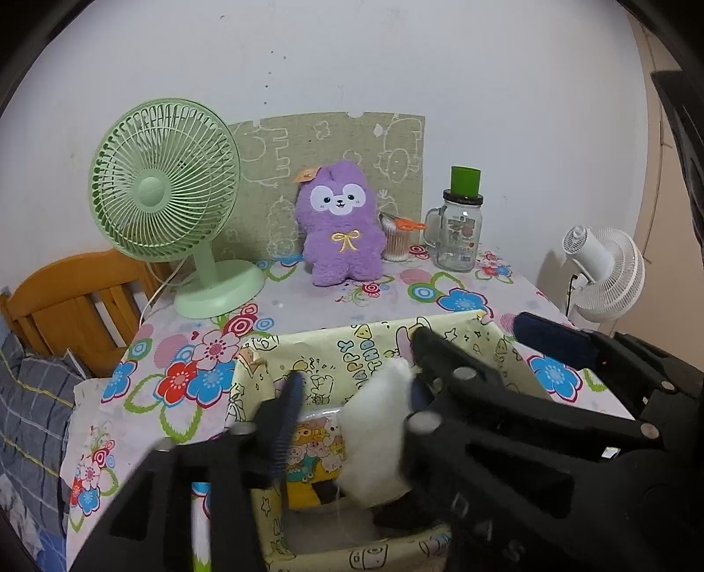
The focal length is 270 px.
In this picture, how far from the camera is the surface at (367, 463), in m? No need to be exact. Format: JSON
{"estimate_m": 0.14}
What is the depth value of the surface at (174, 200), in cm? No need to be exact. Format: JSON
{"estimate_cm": 24}
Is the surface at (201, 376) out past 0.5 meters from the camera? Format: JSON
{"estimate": false}
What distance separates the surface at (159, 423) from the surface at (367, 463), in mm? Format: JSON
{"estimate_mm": 237}
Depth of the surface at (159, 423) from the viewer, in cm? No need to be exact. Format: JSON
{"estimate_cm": 22}
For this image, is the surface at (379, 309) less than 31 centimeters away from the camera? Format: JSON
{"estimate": false}
